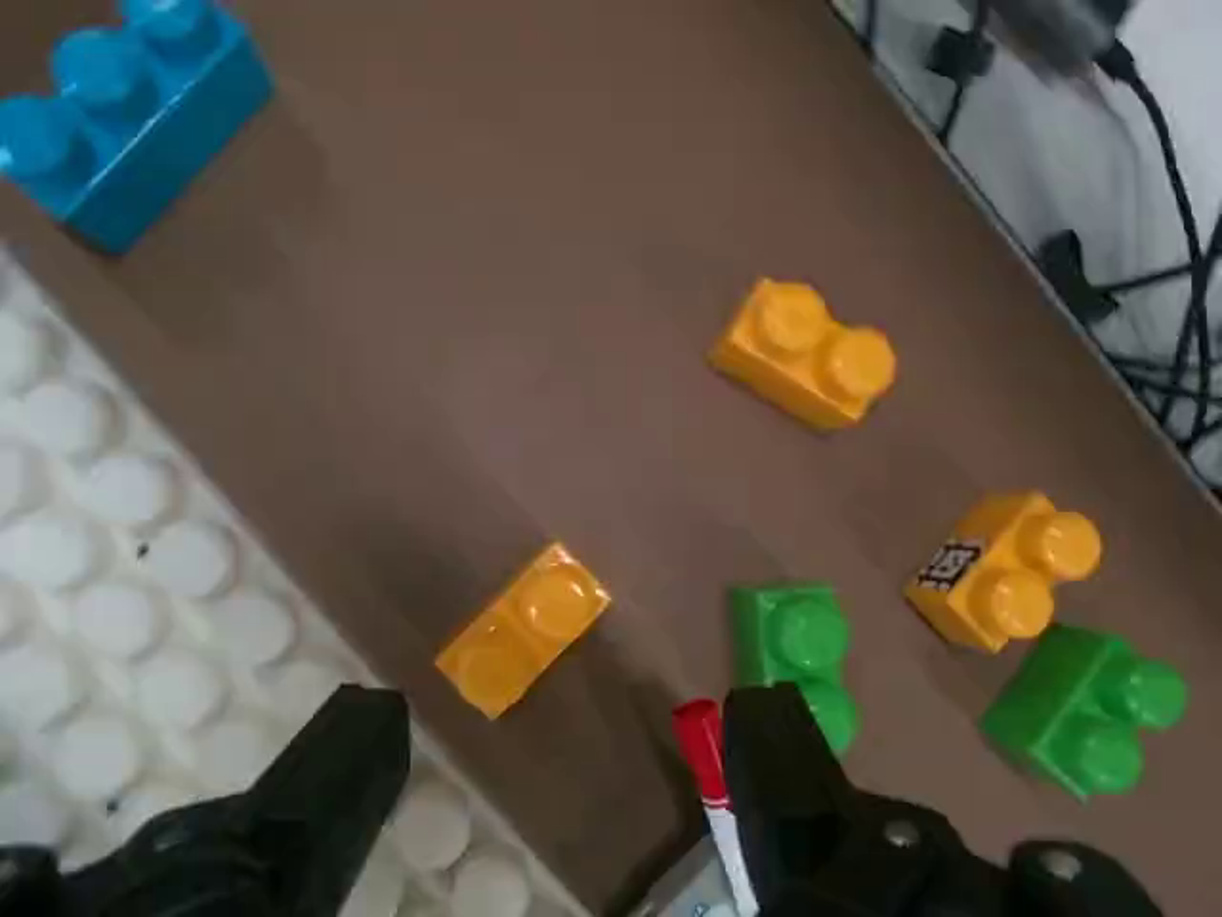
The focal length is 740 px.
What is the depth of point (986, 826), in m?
0.33
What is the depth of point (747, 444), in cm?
32.6
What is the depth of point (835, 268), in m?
0.34
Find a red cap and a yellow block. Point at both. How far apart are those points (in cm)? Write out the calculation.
Red cap: at (699, 742), depth ≈ 25.7 cm
Yellow block: at (522, 627), depth ≈ 26.3 cm
Difference in the image plane ≈ 7.4 cm
Depth difference = 26.3 - 25.7 = 0.6 cm
Total distance = sqrt(difference in the image plane^2 + depth difference^2) = sqrt(7.4^2 + 0.6^2) = 7.4 cm
